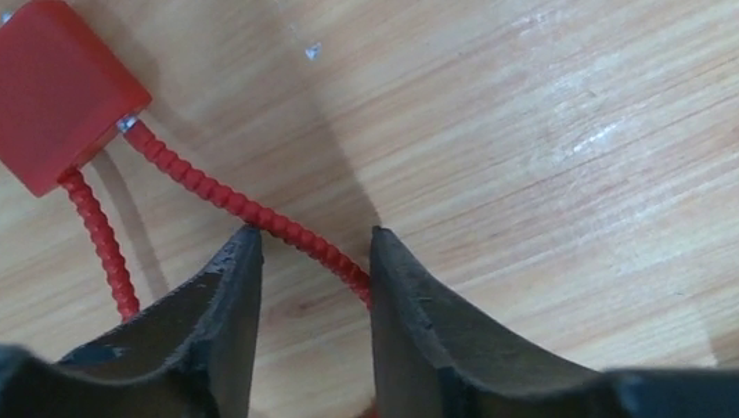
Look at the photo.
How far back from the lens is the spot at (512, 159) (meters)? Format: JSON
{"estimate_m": 0.146}
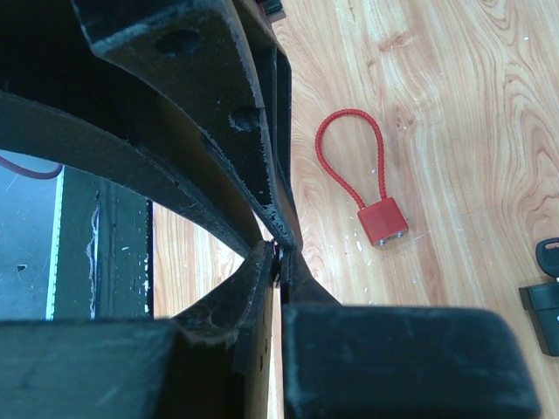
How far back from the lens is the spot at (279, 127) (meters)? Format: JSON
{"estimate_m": 0.146}
